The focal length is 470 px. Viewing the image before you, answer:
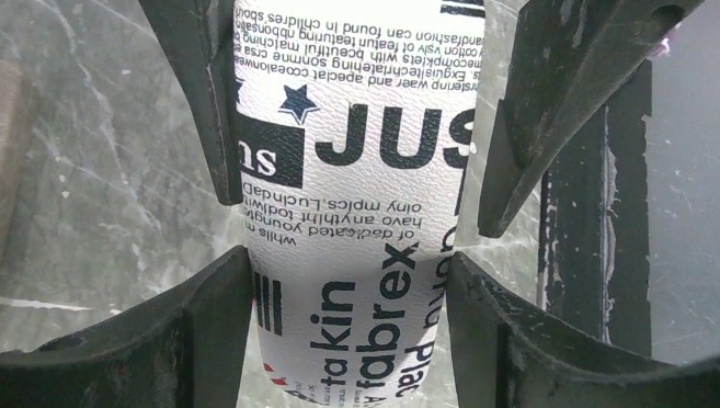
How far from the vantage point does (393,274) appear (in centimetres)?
13.5

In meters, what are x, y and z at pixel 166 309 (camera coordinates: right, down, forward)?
(-0.039, 0.021, 0.095)

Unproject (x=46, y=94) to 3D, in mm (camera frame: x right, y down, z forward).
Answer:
(-207, -72, 315)

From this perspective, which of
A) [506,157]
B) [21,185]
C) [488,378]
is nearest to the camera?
[488,378]

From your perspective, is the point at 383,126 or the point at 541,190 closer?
the point at 383,126

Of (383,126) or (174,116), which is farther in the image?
(174,116)

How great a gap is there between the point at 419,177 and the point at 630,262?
0.395 m

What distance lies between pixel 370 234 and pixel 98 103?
278 millimetres

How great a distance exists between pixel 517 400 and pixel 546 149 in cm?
7.1

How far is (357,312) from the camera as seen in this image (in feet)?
0.463

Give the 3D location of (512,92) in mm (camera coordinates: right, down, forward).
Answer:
(48, -35, 147)

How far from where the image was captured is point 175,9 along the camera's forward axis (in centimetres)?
10.3

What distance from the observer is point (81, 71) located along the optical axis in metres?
0.325

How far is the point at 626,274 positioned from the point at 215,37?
1.421 ft

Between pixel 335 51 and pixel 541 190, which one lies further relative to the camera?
pixel 541 190

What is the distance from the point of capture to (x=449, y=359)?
1.192ft

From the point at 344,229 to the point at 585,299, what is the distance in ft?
1.171

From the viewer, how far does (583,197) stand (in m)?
0.431

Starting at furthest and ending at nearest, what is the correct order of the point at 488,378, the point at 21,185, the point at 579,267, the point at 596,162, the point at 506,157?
the point at 596,162 → the point at 579,267 → the point at 21,185 → the point at 506,157 → the point at 488,378

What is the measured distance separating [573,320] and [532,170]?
1.060 ft

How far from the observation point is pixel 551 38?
12.3 cm

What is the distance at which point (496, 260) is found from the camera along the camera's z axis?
393mm

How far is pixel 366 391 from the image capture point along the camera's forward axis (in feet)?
0.544
